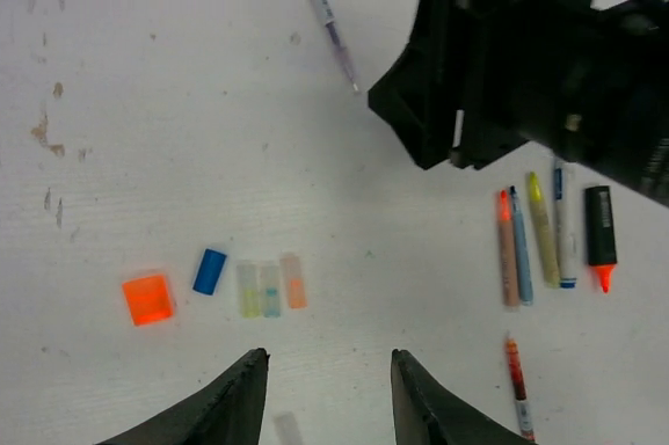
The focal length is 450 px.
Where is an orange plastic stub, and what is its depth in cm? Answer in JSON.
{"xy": [146, 294], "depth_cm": 30.7}
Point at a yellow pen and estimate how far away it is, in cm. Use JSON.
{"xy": [543, 231], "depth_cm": 40.1}
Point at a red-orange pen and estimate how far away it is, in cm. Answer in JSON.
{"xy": [511, 350], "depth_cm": 40.0}
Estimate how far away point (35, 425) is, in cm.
30.0
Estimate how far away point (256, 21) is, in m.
0.324
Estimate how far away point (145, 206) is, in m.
0.311
